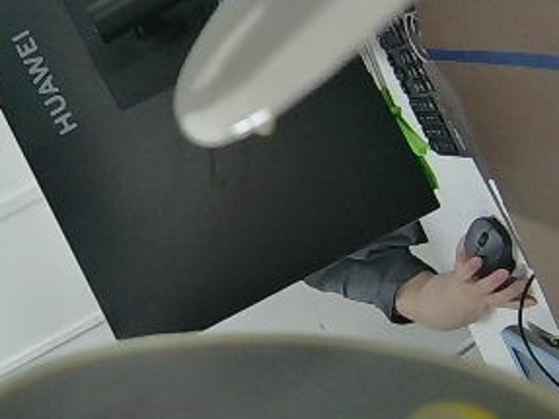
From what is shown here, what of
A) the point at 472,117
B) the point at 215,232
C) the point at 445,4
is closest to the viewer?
the point at 445,4

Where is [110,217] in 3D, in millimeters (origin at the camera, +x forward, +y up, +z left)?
(797, -7, 152)

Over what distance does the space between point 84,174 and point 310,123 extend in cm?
20.9

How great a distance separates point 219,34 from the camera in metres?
0.13

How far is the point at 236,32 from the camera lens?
123 mm

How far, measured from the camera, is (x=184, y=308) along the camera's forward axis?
0.79m

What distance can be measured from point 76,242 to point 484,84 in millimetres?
369

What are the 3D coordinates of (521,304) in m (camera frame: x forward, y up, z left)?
(1.213, -0.125, -0.312)

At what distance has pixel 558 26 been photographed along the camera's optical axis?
54.5cm

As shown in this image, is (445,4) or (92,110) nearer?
(445,4)

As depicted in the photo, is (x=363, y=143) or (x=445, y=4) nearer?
(x=445, y=4)

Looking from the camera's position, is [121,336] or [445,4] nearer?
[445,4]

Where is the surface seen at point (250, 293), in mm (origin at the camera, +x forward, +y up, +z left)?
(798, -74, 26)

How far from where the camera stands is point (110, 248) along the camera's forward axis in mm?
794

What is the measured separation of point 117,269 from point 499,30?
1.241 feet

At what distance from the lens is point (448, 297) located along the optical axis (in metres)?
1.38

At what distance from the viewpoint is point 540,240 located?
0.74 meters

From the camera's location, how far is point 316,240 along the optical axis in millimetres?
810

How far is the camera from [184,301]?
0.79 m

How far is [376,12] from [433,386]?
0.230 feet

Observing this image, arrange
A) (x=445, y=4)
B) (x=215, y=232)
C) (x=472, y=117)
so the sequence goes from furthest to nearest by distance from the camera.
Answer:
1. (x=215, y=232)
2. (x=472, y=117)
3. (x=445, y=4)

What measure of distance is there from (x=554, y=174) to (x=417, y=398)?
0.53m
